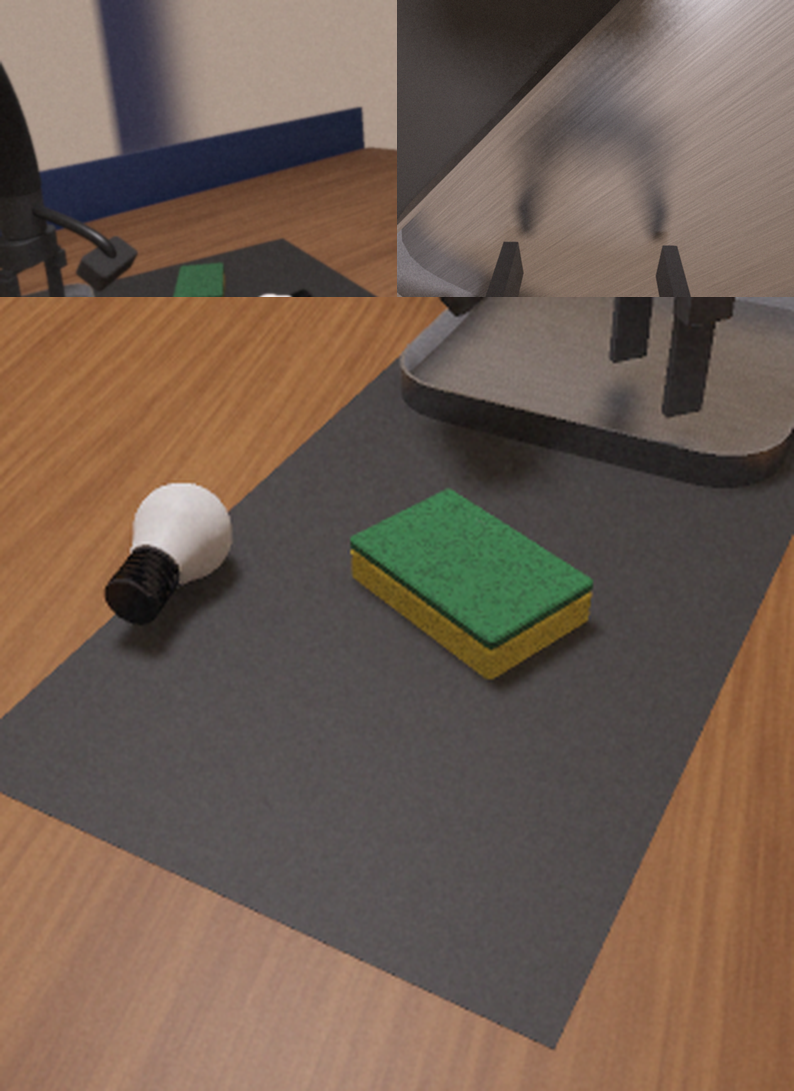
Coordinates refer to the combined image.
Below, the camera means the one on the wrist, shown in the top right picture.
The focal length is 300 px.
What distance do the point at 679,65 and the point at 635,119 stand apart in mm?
23

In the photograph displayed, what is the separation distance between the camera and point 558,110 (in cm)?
10.1

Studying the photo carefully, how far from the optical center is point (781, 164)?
11.3 cm

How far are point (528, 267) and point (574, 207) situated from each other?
0.05 m

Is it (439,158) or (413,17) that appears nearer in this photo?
(413,17)

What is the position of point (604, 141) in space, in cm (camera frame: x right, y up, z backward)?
(0.3, 0.3, -10.8)

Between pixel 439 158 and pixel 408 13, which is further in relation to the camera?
pixel 439 158

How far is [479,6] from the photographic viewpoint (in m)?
0.09

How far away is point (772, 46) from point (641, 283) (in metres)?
0.13

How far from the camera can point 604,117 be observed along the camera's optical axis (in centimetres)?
10.2

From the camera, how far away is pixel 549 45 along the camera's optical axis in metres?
0.09

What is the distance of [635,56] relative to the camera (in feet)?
0.30

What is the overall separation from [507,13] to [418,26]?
0.03 meters

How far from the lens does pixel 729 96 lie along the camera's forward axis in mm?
97

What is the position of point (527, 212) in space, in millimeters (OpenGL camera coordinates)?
(-30, -28, -130)

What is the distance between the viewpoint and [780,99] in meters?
0.10

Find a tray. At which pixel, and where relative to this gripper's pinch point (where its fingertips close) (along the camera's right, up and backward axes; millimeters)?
(627, 163), offset (15, 43, 19)
